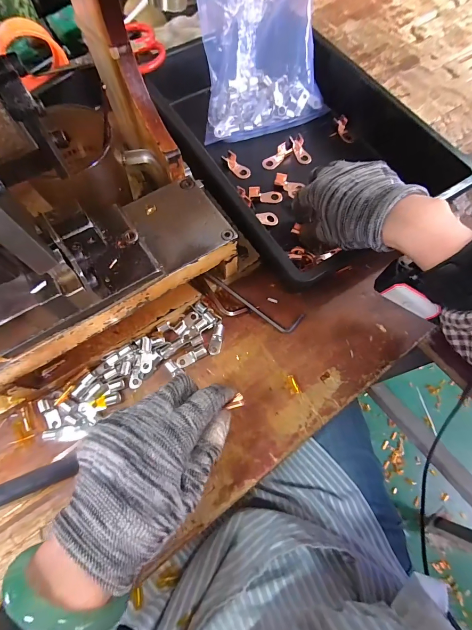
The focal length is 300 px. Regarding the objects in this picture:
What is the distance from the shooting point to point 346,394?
0.300 meters

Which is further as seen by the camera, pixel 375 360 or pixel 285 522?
pixel 285 522

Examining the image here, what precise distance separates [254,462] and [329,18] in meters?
0.708

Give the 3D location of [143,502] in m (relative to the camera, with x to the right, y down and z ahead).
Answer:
(-0.050, 0.102, 0.164)

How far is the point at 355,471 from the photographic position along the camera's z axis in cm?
43.2

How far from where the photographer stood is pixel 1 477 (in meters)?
0.276

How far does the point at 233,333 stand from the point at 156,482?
0.177 metres

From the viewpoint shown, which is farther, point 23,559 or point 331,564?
point 331,564

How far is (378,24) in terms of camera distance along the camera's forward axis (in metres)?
0.519

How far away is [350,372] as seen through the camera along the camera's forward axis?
30.8 centimetres

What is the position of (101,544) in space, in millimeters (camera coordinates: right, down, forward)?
(-72, 123, 161)

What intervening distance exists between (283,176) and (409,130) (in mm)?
155

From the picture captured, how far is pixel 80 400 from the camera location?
0.296 meters

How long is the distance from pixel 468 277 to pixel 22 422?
0.395 m

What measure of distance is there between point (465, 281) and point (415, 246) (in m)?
0.042

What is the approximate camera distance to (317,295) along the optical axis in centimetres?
33.3

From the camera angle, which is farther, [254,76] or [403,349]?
[254,76]

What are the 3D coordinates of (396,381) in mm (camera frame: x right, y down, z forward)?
(545, 227, 1026)

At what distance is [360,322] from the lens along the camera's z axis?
32.6cm

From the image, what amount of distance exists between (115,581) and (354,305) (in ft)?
0.983

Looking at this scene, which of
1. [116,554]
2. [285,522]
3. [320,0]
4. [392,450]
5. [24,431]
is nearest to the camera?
[116,554]

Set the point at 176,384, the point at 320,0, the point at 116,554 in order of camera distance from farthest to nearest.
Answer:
1. the point at 320,0
2. the point at 176,384
3. the point at 116,554

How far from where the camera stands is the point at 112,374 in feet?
0.980
